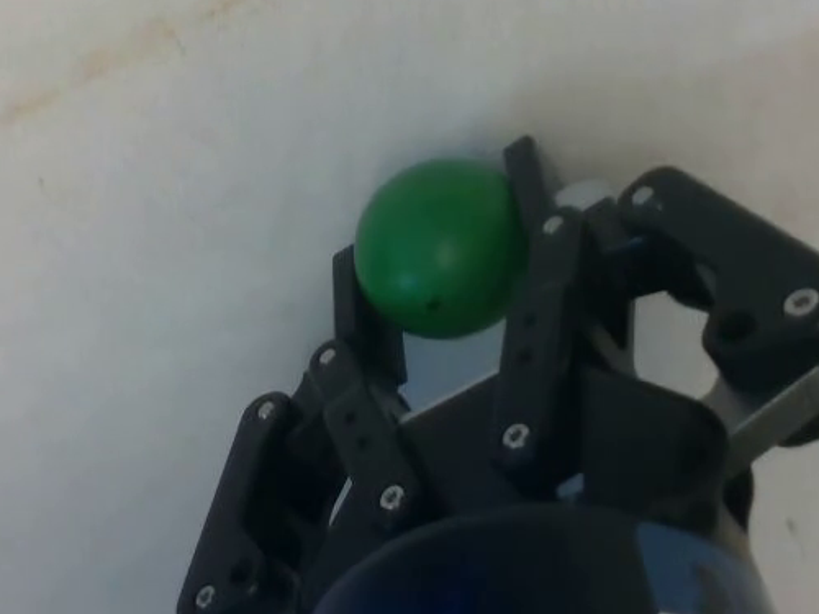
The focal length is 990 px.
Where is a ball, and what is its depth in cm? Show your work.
Location: (438, 249)
Endpoints: (442, 159), (442, 338)
Size in the image = 338 − 159 = 179 px
Physical size ≈ 4.2 cm
Depth = focal length × physical size / size in the image = 990 × 4.2 / 179 = 23.2 cm
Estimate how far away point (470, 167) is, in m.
0.230
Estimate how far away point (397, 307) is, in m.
0.225
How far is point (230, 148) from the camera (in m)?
0.271
